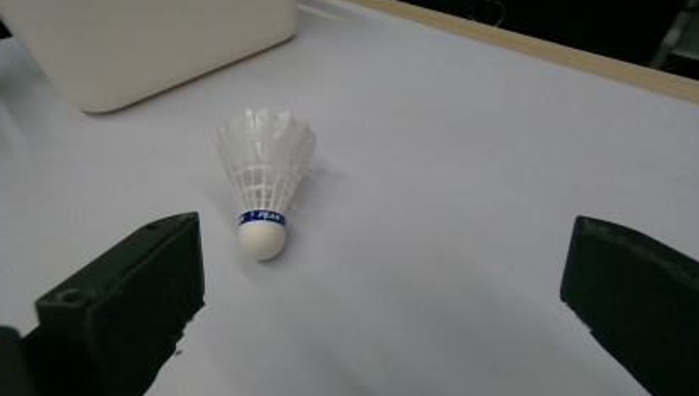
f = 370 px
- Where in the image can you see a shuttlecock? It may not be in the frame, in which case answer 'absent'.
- column 263, row 180
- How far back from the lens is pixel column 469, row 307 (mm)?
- Somewhere near 178 millimetres.
